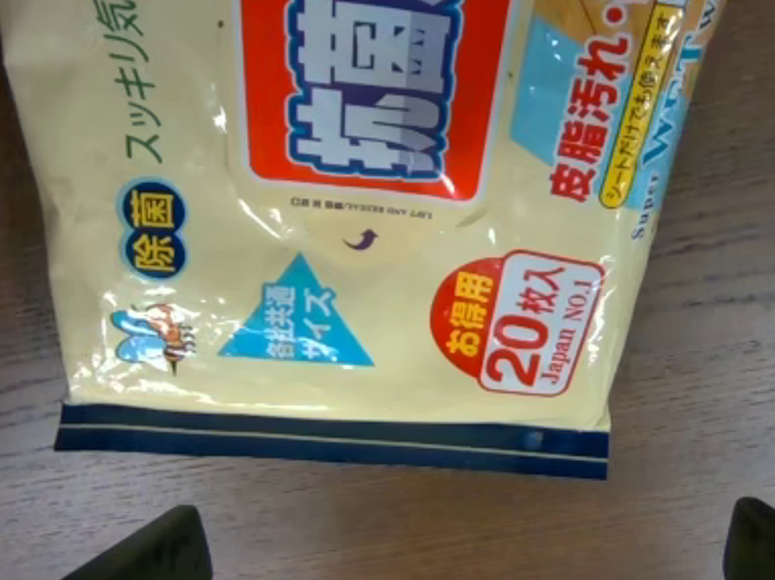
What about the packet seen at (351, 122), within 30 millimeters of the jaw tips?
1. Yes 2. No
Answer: 2
